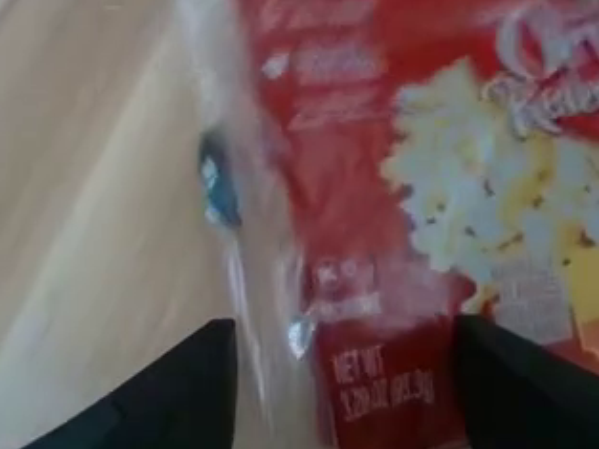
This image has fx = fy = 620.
[request] closer to camera: the point at (x=324, y=276) or the point at (x=171, y=171)?
[reply] the point at (x=324, y=276)
[request] closer to camera: the point at (x=29, y=21) or the point at (x=404, y=151)?
[reply] the point at (x=404, y=151)
[request] How far into the scene is the point at (x=450, y=243), counting from the camera in centimetres?
[reply] roughly 11.5 centimeters
[request] What distance is there between the point at (x=171, y=171) and the point at (x=29, y=21) in centimetres?
[reply] roughly 5.0 centimeters
[request] how far is it the point at (x=450, y=243) to the point at (x=404, y=151)
[centimetres]
[reply] roughly 1.9 centimeters
[request] How far from the camera would you say the point at (x=96, y=172) is in centimetres?
[reply] roughly 12.8 centimeters
